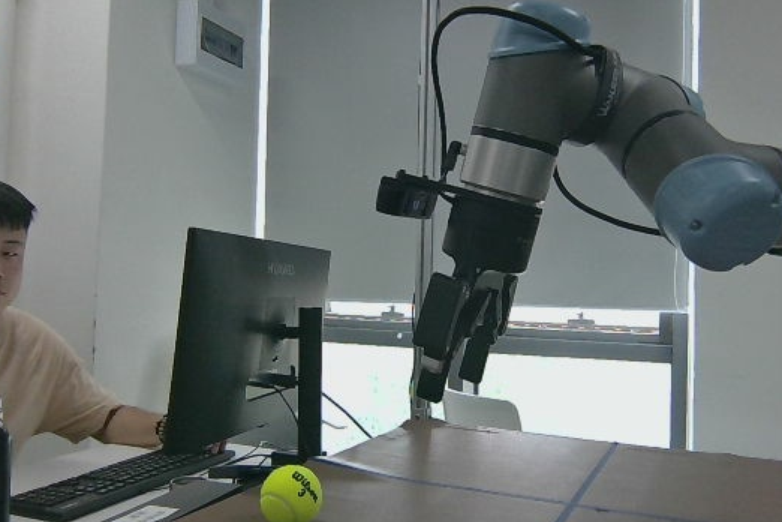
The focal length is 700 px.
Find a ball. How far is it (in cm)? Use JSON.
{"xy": [291, 494], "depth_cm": 76.2}
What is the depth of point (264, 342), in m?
1.171
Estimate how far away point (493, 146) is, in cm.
54.0
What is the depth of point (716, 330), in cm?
228.0
